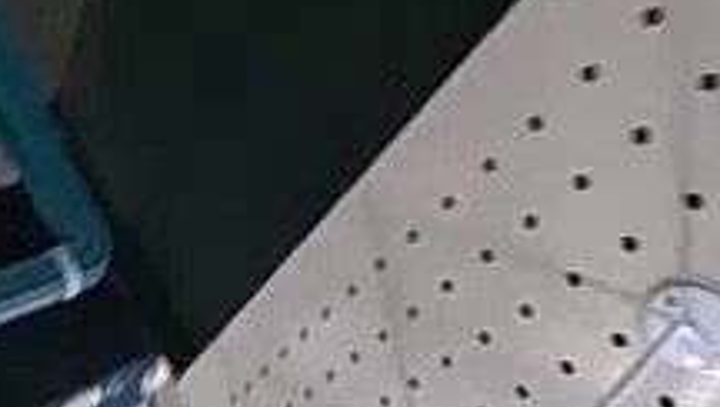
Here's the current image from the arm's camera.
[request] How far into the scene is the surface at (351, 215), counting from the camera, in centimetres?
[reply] About 36.9 cm
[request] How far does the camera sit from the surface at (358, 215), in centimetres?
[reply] About 36.7 cm
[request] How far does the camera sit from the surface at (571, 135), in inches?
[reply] About 11.0 in
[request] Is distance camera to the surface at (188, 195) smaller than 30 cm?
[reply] No
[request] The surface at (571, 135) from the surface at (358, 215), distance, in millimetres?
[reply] About 124 mm
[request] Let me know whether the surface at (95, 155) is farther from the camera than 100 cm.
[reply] No
